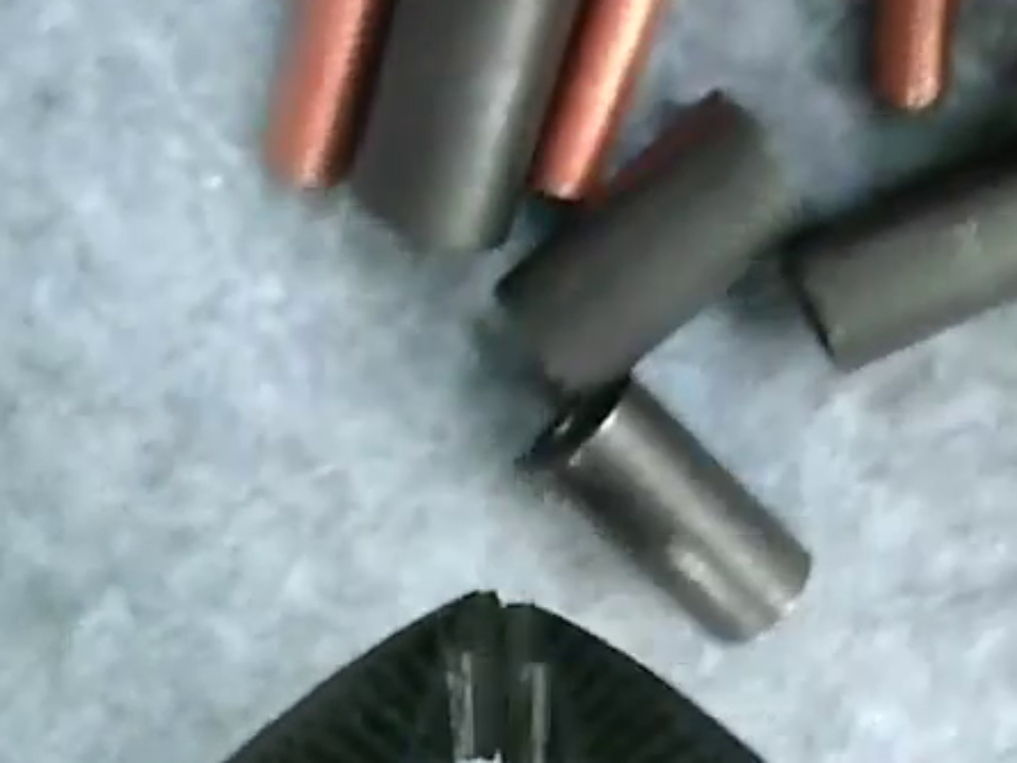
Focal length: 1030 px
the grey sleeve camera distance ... 120 millimetres
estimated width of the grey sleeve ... 15 millimetres
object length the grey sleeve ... 36 millimetres
